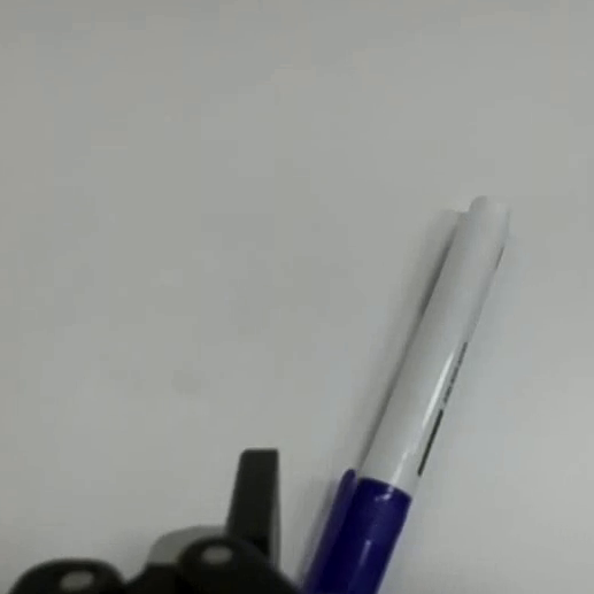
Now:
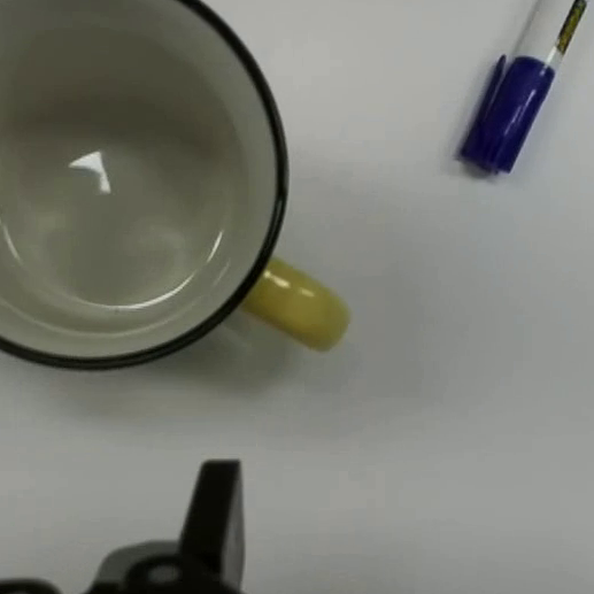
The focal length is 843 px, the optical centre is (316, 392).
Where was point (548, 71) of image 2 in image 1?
[403, 496]
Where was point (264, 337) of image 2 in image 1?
out of view
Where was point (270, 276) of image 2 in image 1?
out of view
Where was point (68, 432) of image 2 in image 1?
out of view
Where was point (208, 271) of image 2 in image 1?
out of view
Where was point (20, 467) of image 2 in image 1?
out of view
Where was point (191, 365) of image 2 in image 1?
out of view
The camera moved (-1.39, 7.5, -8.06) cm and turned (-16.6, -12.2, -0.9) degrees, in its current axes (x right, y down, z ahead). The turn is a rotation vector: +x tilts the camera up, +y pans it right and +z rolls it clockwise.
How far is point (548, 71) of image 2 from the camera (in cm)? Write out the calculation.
Match in image 1: (403, 496)
Lens distortion: small
Without the rotation = (403, 496) rotated by (16.6, 12.2, 0.9) degrees = (594, 251)
Parallax in y = 251 - 71 = 180 px
Pixels from centre = 251 - 392 = -141 px
Depth = (focal length * move down - pixels from centre * move ahead) / parallax = (843 * 7.5 - (-141) * (-8.06)) / 180 = (6322.5 - 1136.46) / 180 = 5186.04 / 180 = 28.8 cm
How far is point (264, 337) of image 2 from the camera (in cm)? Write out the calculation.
Match in image 1: out of view, so can't triangulate
Depth ≈ 29.4 cm
